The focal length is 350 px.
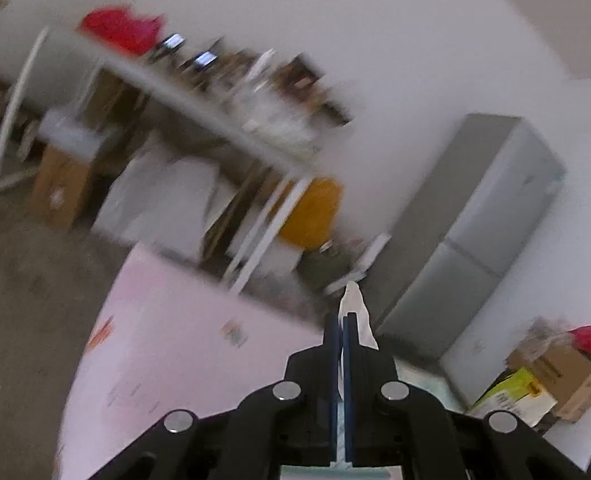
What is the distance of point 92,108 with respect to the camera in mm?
1383

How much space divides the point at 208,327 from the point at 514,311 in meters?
2.046

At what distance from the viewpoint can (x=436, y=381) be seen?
2.480 feet

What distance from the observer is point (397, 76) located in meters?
2.088

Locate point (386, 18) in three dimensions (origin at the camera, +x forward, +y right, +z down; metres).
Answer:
(1.951, 0.571, -1.520)

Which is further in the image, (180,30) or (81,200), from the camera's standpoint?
(180,30)

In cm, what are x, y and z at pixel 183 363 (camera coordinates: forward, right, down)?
(39.3, -14.1, 15.1)

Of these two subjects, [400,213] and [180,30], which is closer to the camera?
[180,30]

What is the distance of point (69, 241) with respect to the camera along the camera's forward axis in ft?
3.768

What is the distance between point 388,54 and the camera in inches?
80.16

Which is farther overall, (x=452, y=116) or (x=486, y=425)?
(x=452, y=116)

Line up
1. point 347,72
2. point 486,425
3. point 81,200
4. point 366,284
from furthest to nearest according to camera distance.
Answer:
point 366,284 → point 347,72 → point 81,200 → point 486,425

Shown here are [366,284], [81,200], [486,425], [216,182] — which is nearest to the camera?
[486,425]

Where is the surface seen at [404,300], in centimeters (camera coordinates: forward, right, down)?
(196.4, 64.2, 36.4)

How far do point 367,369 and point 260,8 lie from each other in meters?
2.373

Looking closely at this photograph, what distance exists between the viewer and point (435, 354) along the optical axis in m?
2.174

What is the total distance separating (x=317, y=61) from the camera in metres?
2.018

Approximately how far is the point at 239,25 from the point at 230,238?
136.2 cm

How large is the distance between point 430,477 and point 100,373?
36.9cm

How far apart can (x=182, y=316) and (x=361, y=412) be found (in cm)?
44.3

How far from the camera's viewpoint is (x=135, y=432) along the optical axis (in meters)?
0.267

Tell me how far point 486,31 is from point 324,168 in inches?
67.03

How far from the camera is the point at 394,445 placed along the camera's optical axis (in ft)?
0.213
